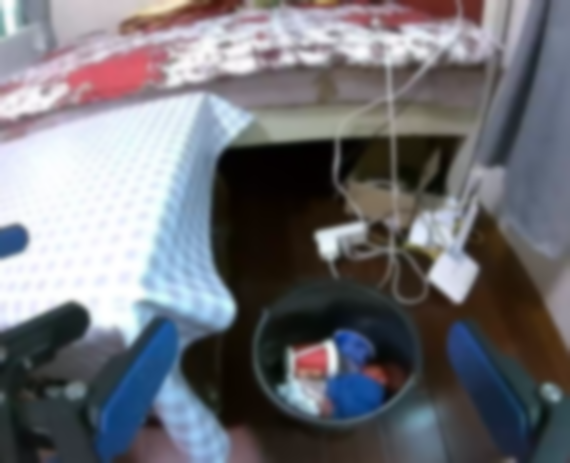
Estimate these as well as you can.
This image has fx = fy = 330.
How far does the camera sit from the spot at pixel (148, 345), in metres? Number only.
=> 0.094
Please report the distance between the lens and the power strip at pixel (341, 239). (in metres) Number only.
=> 0.854
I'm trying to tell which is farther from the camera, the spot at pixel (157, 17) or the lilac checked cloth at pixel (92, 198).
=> spot at pixel (157, 17)
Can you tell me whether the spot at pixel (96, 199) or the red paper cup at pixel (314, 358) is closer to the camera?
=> spot at pixel (96, 199)
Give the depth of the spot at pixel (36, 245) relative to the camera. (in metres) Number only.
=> 0.347
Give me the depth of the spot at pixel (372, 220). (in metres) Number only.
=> 0.919
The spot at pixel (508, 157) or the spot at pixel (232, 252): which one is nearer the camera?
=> spot at pixel (508, 157)
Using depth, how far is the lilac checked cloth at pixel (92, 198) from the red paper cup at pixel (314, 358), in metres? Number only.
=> 0.426
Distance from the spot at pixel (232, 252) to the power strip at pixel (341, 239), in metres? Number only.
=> 0.295
